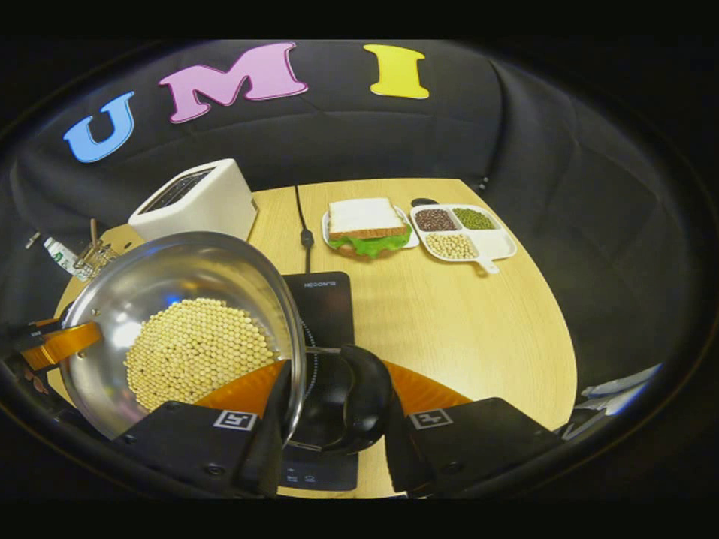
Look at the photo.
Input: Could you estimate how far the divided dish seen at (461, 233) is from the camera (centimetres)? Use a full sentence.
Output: Along the camera's viewing axis, the divided dish seen at (461, 233) is 32.8 centimetres out.
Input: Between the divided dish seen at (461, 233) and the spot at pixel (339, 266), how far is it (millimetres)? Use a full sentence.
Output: The spot at pixel (339, 266) and the divided dish seen at (461, 233) are 202 millimetres apart.
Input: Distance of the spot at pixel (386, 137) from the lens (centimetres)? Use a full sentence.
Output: The z-distance from the camera to the spot at pixel (386, 137) is 49.6 centimetres.
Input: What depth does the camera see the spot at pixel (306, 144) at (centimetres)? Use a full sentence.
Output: In camera coordinates, the spot at pixel (306, 144) has a depth of 49.1 centimetres.
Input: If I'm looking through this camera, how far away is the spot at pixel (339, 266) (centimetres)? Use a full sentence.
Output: Measured from the camera, the spot at pixel (339, 266) is 29.8 centimetres away.
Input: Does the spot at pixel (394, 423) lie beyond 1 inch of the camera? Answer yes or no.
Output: yes
